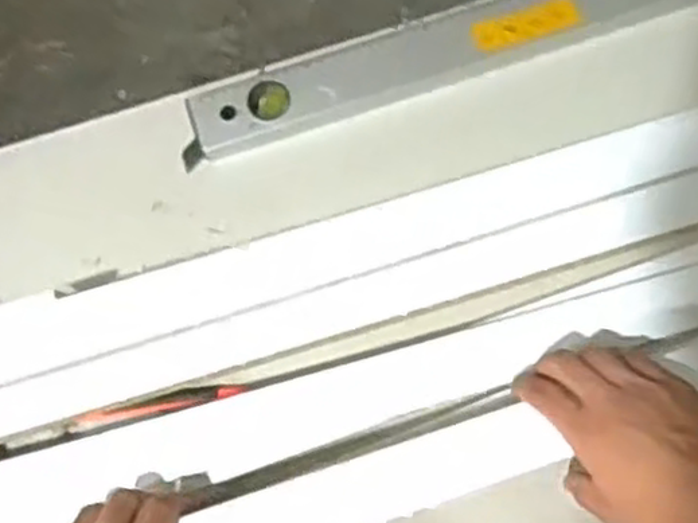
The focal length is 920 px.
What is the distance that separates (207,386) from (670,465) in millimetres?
336

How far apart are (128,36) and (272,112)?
1.105 m

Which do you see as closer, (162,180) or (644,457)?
(644,457)

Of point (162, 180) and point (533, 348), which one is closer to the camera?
point (533, 348)

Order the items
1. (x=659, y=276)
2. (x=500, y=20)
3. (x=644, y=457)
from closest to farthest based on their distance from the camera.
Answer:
1. (x=644, y=457)
2. (x=659, y=276)
3. (x=500, y=20)

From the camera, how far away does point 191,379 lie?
0.677 metres

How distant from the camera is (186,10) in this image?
1756mm

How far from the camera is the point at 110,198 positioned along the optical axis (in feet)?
2.451

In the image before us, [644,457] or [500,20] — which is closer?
[644,457]

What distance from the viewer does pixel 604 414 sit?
554mm

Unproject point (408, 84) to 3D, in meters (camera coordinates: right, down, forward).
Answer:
(0.048, -0.139, 0.729)

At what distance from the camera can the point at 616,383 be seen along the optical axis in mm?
562

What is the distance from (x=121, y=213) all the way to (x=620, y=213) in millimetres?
379

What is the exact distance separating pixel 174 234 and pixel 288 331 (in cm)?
13.7

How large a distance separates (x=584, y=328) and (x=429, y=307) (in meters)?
0.115

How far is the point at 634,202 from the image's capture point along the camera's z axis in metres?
0.646

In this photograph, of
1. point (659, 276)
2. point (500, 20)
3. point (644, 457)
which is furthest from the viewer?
point (500, 20)

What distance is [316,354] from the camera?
2.234 ft

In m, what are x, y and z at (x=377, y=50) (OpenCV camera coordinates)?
(0.025, -0.166, 0.742)

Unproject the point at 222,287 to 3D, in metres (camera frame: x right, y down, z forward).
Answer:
(-0.083, 0.018, 0.647)

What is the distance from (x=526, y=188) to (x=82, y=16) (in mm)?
1334

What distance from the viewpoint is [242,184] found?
74.0 cm

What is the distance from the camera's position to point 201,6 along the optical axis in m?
1.753
